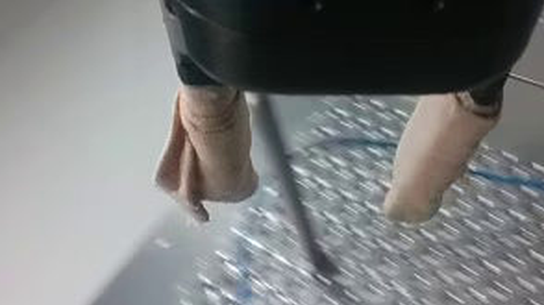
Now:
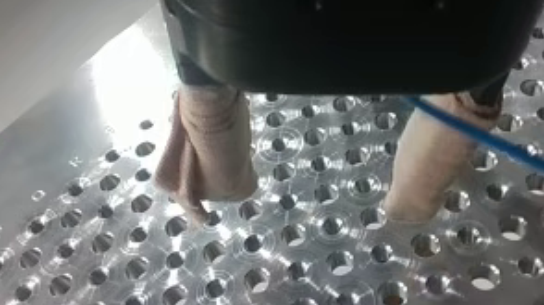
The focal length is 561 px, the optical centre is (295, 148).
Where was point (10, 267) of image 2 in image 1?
out of view
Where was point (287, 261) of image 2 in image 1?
out of view
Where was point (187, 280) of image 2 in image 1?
out of view
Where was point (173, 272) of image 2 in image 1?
out of view
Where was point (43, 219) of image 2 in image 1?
out of view
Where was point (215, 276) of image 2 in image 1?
out of view
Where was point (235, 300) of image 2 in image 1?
out of view
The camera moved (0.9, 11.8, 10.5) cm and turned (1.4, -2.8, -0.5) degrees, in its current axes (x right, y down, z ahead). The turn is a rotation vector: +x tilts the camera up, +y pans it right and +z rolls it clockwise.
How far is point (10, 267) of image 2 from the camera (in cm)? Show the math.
In image 1: out of view, so can't triangulate
Estimated depth ~ 20.9 cm
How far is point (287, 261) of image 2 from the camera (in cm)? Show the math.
In image 1: out of view, so can't triangulate
Estimated depth ~ 18.9 cm
